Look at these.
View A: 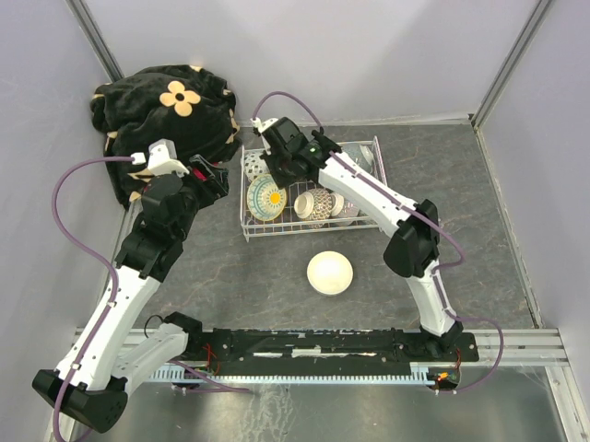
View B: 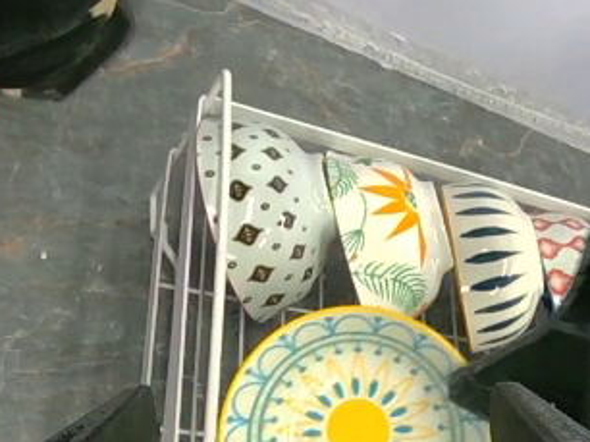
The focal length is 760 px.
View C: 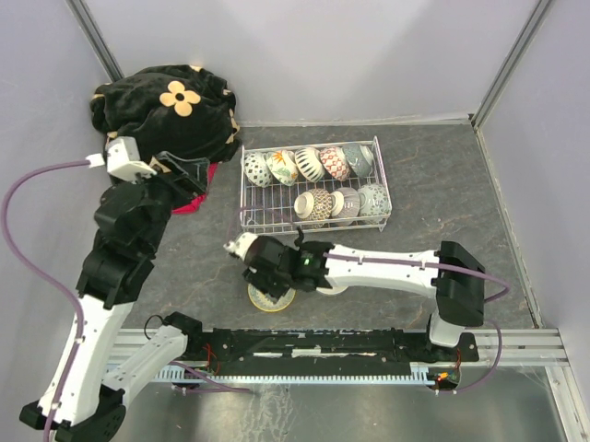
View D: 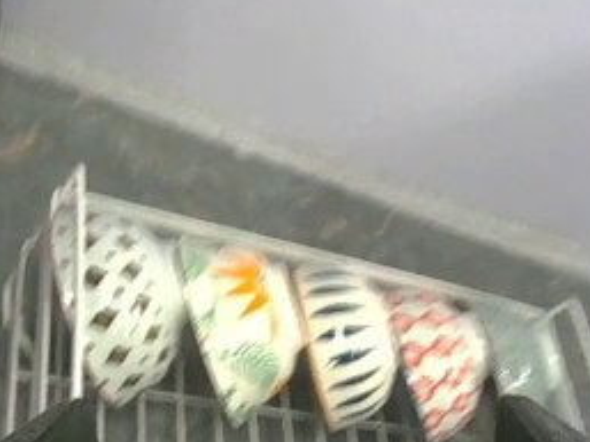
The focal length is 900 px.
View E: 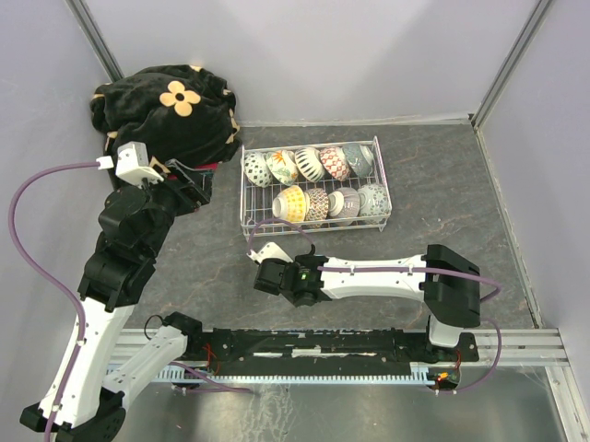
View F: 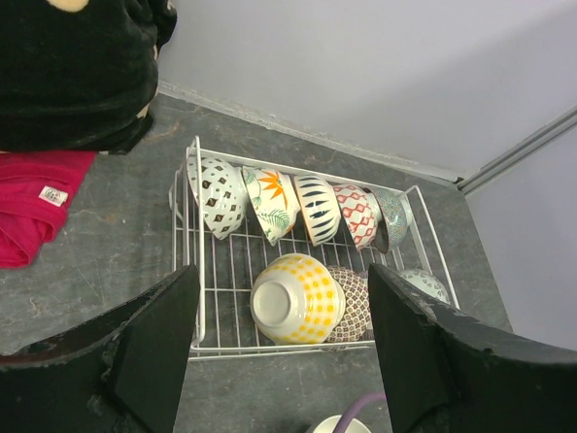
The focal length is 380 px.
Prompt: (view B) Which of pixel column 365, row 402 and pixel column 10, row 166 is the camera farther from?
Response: pixel column 10, row 166

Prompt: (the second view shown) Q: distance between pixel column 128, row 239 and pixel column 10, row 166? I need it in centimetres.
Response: 8.3

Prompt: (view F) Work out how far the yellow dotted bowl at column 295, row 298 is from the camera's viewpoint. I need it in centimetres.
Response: 42.8

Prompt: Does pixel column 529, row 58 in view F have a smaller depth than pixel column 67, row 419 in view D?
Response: no

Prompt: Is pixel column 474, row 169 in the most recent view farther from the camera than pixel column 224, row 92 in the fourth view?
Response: yes

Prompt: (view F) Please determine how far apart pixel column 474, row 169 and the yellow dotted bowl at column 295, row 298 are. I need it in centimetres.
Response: 78.0

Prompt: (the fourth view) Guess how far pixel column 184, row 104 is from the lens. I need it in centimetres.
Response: 75.8

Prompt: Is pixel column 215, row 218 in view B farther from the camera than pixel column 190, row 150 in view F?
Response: no

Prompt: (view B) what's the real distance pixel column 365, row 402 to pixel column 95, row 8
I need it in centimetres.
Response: 28.6

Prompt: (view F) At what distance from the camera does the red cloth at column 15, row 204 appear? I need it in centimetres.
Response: 43.9

